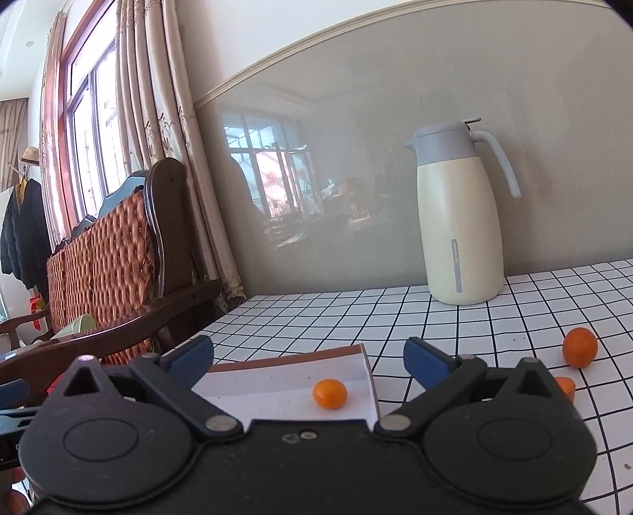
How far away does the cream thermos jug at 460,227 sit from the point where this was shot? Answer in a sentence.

I'd say 376 mm.

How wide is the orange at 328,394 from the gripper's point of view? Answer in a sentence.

It's about 33 mm across.

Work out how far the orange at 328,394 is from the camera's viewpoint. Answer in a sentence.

I'd estimate 261 mm.

